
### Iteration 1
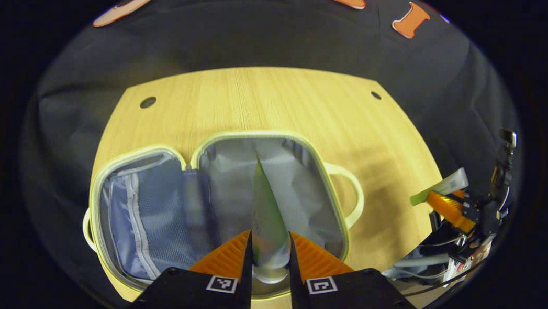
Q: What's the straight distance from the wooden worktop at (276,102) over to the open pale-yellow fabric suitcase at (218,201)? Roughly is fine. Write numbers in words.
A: Thirty-three centimetres
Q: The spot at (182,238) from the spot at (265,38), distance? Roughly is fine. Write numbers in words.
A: Fifty-eight centimetres
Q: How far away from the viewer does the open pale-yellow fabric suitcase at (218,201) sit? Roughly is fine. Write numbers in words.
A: Twenty-seven centimetres
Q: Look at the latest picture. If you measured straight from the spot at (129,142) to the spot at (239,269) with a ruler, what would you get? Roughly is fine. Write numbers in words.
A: Forty centimetres

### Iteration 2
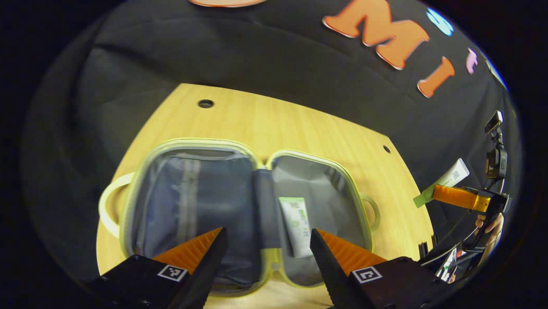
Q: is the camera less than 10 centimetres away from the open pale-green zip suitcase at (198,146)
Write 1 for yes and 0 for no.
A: 0
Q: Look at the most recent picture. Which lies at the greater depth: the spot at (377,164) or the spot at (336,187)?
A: The spot at (377,164)
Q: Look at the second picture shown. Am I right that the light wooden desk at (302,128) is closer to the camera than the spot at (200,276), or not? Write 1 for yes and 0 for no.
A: 0
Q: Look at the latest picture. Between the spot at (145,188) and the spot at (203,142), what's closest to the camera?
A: The spot at (145,188)
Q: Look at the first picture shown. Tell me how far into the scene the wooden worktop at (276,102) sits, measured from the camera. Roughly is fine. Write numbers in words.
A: Forty-four centimetres
